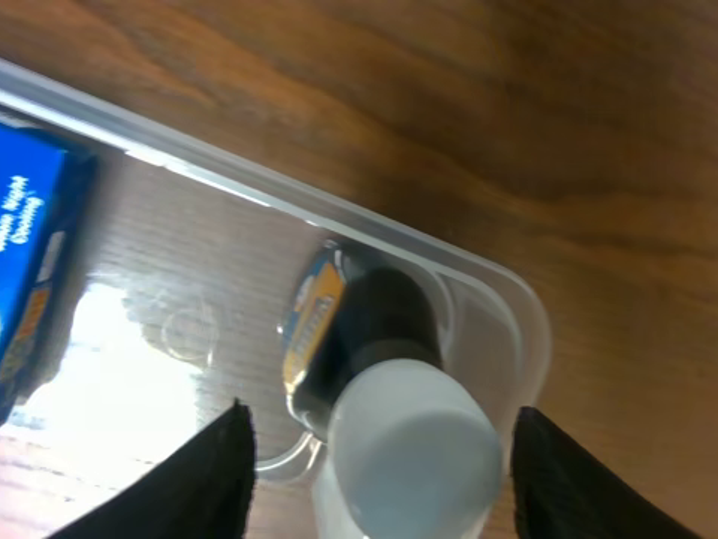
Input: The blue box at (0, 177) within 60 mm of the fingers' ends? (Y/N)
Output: N
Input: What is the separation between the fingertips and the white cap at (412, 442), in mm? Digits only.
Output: 15
